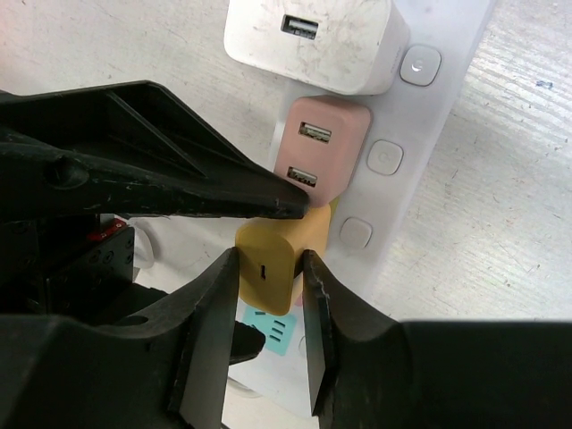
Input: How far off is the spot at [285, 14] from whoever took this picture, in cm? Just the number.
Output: 11.2
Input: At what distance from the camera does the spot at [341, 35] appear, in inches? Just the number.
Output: 4.2
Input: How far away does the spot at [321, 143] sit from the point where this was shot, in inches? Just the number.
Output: 5.2
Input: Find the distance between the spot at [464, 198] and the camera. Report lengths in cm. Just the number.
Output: 18.7
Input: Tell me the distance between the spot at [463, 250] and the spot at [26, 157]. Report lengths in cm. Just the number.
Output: 19.9
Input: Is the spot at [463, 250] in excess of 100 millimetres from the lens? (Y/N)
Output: Y
